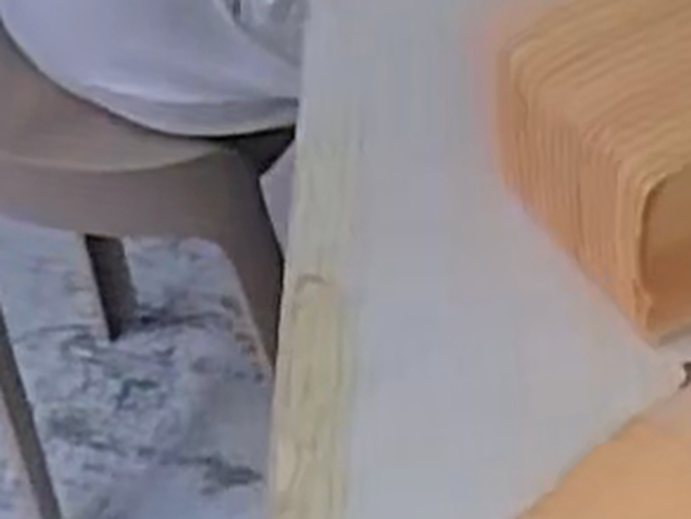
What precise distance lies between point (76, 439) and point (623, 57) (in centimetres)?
105.8

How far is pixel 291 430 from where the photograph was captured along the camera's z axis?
417 mm

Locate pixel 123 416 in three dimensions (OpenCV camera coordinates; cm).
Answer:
(-19.7, 14.2, 140.9)

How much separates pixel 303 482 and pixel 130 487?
961 millimetres

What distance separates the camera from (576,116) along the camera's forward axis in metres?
0.400

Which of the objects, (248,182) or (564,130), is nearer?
(564,130)

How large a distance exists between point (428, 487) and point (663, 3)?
0.154m

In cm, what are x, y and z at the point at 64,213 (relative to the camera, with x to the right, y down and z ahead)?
(-18.2, -3.1, 102.7)

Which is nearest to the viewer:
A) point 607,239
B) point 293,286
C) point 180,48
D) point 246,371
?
point 607,239

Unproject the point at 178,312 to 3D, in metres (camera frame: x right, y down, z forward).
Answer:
(-0.157, 0.050, 1.472)

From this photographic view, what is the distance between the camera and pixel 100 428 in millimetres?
1402

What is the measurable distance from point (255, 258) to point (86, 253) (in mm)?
597

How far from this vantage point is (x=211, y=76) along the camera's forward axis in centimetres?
91.1

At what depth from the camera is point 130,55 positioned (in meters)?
0.922

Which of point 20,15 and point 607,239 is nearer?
point 607,239

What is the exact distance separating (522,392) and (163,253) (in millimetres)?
1129

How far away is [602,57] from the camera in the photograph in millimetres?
412

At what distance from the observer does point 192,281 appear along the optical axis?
1.483m

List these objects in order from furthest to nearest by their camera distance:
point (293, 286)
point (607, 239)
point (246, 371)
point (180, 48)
point (246, 371) > point (180, 48) > point (293, 286) > point (607, 239)

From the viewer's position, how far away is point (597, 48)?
41.6cm

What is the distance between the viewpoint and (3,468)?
138.4 cm

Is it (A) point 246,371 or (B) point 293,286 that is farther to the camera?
(A) point 246,371

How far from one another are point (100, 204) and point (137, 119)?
0.244 ft
